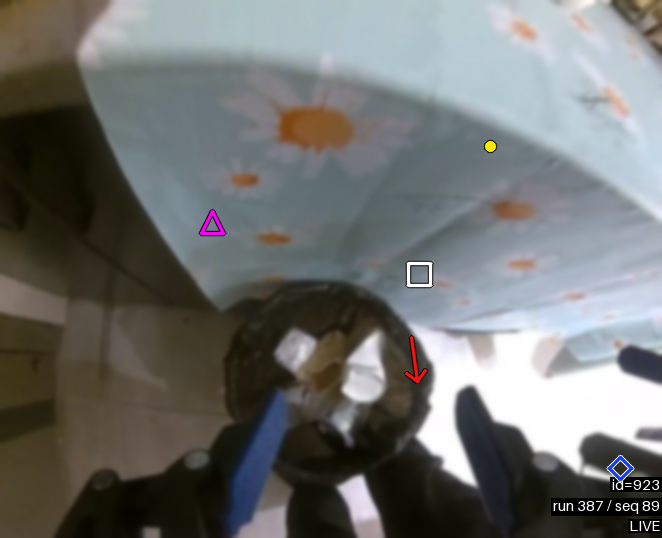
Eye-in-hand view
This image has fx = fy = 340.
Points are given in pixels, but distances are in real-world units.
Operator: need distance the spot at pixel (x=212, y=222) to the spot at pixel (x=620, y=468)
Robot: A string stretched from the spot at pixel (x=212, y=222) to the spot at pixel (x=620, y=468) would measure 241 millimetres.
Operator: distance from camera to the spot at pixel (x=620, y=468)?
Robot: From where the picture was taken, the spot at pixel (x=620, y=468) is about 82 millimetres away.
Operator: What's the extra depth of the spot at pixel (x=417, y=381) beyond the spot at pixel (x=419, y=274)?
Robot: Behind the spot at pixel (x=419, y=274), at a greater camera distance, sits the spot at pixel (x=417, y=381), by 113 millimetres.
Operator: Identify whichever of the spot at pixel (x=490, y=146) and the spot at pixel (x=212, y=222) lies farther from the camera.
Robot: Of the two, the spot at pixel (x=490, y=146) and the spot at pixel (x=212, y=222), the farther is the spot at pixel (x=212, y=222).
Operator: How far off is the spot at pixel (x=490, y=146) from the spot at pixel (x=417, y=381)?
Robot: The distance of the spot at pixel (x=417, y=381) from the spot at pixel (x=490, y=146) is about 368 millimetres.
